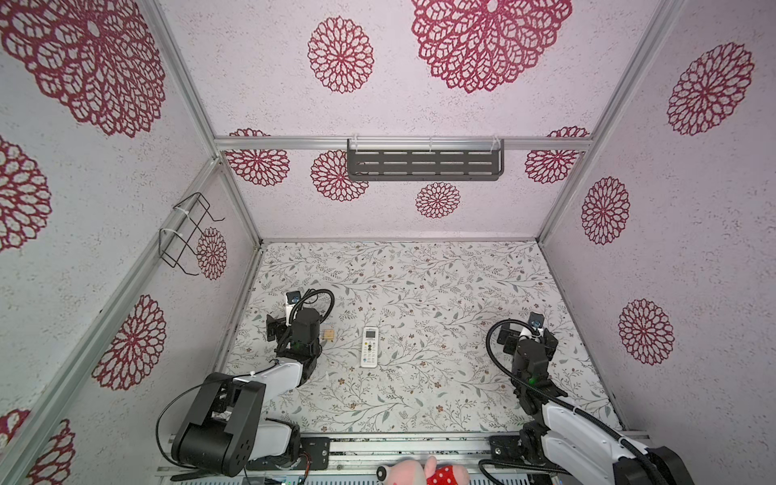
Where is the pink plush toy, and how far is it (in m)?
(404, 471), 0.674 m
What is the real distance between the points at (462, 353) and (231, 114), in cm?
99.7
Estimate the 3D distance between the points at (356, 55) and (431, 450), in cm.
104.0
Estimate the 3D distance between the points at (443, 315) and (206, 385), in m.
0.727
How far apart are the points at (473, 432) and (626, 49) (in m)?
1.068
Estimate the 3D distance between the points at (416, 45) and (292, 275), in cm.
81.5
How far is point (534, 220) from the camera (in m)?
1.219
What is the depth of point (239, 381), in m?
0.485
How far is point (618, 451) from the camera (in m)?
0.459
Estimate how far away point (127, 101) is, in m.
0.650
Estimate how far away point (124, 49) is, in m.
0.645
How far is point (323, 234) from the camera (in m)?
1.259
